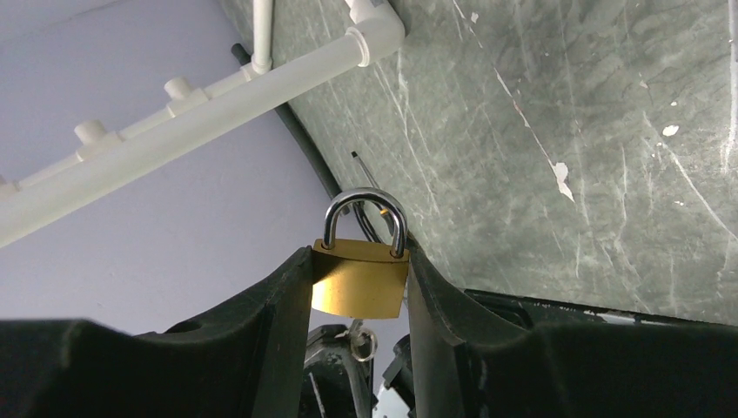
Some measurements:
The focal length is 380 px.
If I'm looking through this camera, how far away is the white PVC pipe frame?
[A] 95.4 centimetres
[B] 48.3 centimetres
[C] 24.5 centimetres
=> C
